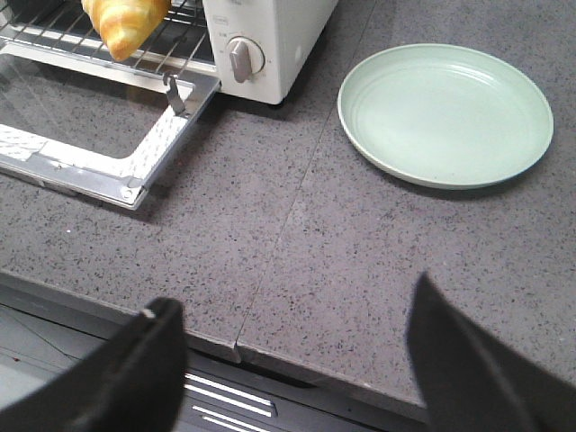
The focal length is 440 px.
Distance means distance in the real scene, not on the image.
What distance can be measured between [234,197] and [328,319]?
0.458 feet

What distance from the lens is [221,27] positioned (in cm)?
38.0

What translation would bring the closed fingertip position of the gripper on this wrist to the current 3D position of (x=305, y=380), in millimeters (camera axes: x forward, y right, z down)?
(215, 12, 98)

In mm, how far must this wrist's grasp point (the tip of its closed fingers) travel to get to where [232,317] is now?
229

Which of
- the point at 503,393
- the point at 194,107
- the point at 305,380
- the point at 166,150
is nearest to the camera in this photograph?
the point at 503,393

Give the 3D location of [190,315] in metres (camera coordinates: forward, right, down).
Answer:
(0.338, -0.072, 0.084)

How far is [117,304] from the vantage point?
34.5cm

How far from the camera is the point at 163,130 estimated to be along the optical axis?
15.74 inches

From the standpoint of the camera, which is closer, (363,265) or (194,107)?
(363,265)

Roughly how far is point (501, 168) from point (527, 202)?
0.117 ft

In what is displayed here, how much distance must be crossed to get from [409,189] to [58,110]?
373 mm

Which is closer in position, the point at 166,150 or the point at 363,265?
the point at 363,265

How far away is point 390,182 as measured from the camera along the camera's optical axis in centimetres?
40.5

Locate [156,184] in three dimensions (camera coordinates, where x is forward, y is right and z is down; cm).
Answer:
(41.3, -12.0, -1.9)

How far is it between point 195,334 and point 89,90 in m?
0.318

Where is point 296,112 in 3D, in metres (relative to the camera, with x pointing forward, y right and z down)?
(0.465, 0.012, -0.097)

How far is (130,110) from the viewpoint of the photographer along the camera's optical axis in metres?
0.475

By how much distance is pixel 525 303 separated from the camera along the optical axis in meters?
0.333

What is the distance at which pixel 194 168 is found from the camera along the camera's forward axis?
42.4 cm

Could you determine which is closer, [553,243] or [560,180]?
[553,243]

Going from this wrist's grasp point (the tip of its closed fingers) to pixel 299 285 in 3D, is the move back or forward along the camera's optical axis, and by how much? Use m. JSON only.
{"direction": "forward", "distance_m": 0.232}

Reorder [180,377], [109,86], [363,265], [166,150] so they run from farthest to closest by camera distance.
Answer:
[109,86], [166,150], [363,265], [180,377]

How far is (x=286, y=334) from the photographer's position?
0.326m

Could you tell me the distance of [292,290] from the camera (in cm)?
34.7

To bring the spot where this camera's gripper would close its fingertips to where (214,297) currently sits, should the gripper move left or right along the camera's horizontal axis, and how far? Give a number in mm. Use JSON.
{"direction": "left", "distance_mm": 58}

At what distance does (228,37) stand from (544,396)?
0.375 metres

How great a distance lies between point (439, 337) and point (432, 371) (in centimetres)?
1.1
